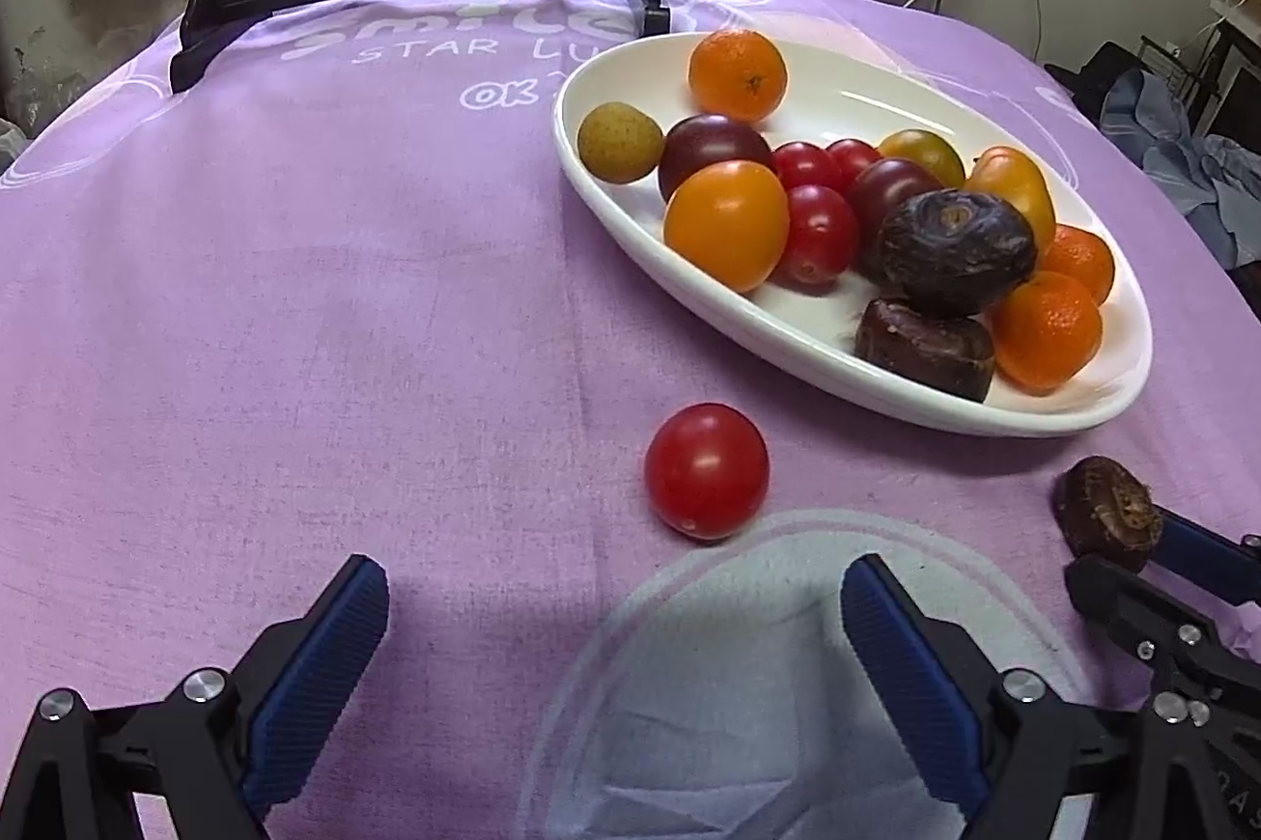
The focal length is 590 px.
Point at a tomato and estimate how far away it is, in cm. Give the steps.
Position in the image: (705, 465)
Endpoints: (677, 531), (737, 412)
Size in pixels = √((737 − 677)² + (531 − 412)²) = 133 px
Real size ≈ 2.9 cm
Depth = focal length × real size / size in pixels = 590 × 2.9 / 133 = 12.9 cm
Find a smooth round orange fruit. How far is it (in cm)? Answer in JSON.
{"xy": [726, 217], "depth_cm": 14.8}
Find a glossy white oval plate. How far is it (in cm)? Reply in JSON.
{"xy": [839, 95], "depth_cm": 27.2}
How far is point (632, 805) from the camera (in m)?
0.099
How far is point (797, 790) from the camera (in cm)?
10.2
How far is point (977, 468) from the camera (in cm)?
15.4
